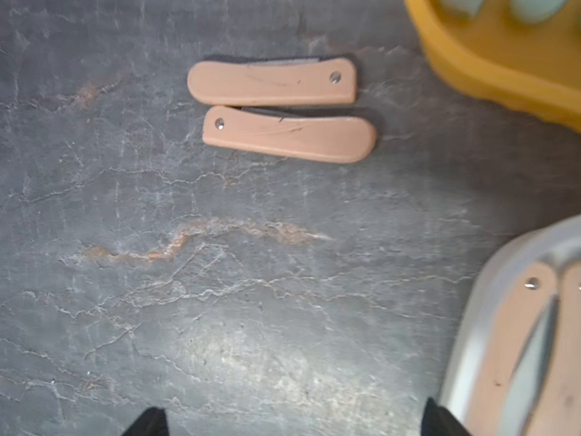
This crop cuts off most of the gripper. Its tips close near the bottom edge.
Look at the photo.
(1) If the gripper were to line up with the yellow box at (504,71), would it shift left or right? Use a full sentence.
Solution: Relative to the end effector, the yellow box at (504,71) falls on the right.
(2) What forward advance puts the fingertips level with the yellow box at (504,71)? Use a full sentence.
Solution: In the gripper's forward direction, the gap from the tips to the yellow box at (504,71) measures 7.0 centimeters.
